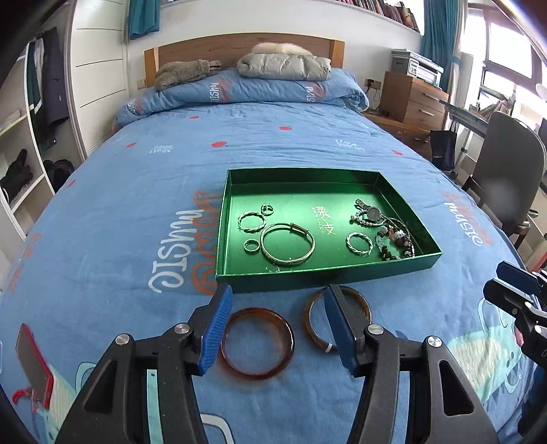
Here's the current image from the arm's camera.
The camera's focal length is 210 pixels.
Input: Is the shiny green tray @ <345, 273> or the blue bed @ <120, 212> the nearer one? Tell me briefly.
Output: The shiny green tray is the nearer one.
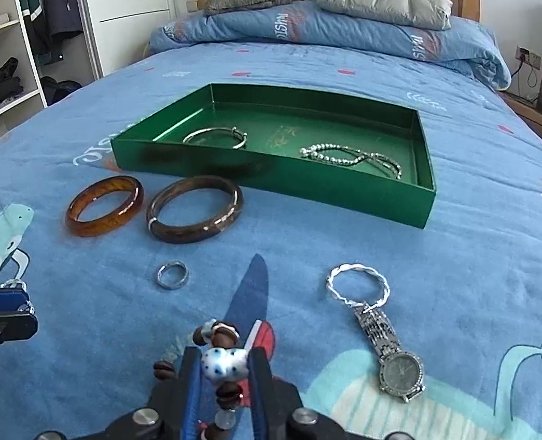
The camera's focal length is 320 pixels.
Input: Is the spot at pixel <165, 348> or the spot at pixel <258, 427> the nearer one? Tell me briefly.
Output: The spot at pixel <258, 427> is the nearer one.
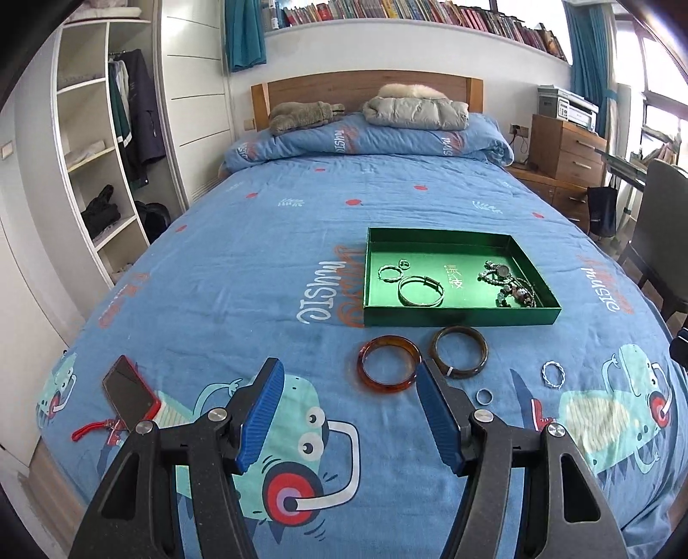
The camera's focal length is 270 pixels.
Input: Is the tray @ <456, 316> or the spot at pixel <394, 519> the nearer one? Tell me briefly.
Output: The spot at pixel <394, 519> is the nearer one.
